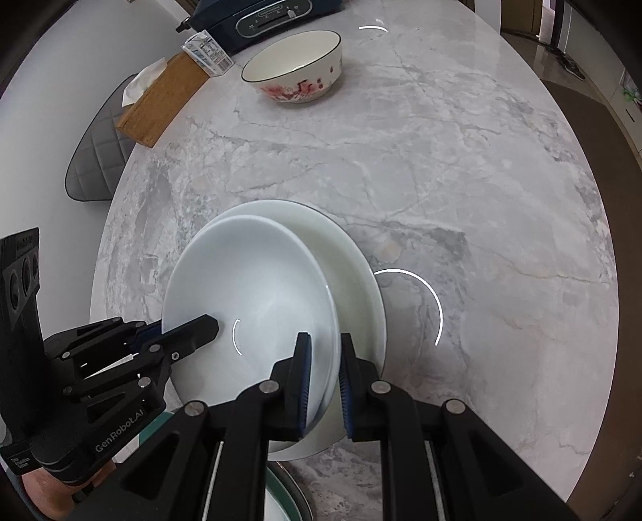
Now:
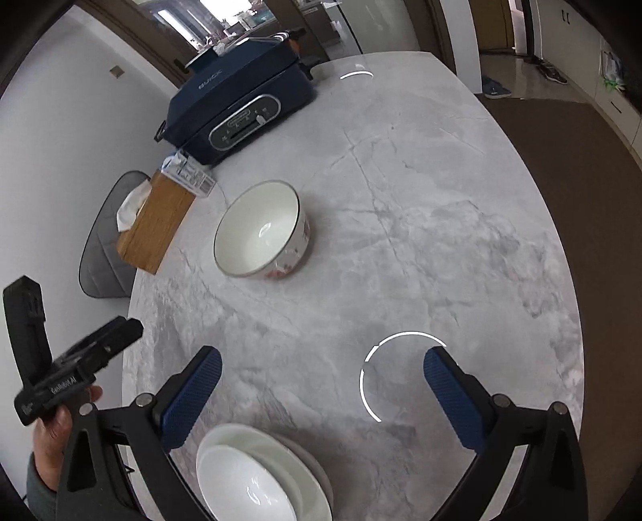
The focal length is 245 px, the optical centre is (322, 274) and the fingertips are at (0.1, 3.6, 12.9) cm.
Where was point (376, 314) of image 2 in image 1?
[408, 126]
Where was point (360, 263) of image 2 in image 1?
[390, 94]
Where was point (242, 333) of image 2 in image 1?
[252, 157]
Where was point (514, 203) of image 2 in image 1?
[525, 89]
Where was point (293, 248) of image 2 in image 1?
[330, 64]
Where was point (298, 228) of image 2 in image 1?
[339, 51]
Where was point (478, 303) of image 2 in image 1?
[504, 134]
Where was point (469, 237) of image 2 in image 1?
[490, 94]
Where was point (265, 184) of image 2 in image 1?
[305, 32]
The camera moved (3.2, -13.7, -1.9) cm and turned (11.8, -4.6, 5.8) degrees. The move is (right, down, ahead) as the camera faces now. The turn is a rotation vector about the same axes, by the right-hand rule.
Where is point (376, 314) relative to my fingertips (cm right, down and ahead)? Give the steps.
Match in image 1: (408, 126)
Lens distortion: too large to triangulate
Depth ≈ 21.6 cm
Right of the camera = (x − centre x) × depth / focal length = (376 − 322) × 21.6 / 245 = 4.8 cm
Down from the camera = (y − centre y) × depth / focal length = (314 − 274) × 21.6 / 245 = 3.5 cm
Offset = (right, down, depth) − fingertips = (4.8, 3.5, 21.6) − (0.1, 3.6, 12.9) = (4.7, -0.1, 8.7) cm
Between the fingers? no
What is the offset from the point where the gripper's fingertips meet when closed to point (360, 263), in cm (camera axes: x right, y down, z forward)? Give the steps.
Match in image 1: (390, 94)
Lens distortion: too large to triangulate
Depth ≈ 24.0 cm
Right of the camera = (x − centre x) × depth / focal length = (360 − 322) × 24.0 / 245 = 3.7 cm
Down from the camera = (y − centre y) × depth / focal length = (263 − 274) × 24.0 / 245 = -1.1 cm
Offset = (right, down, depth) − fingertips = (3.7, -1.1, 24.0) − (0.1, 3.6, 12.9) = (3.6, -4.7, 11.1) cm
Between the fingers? no
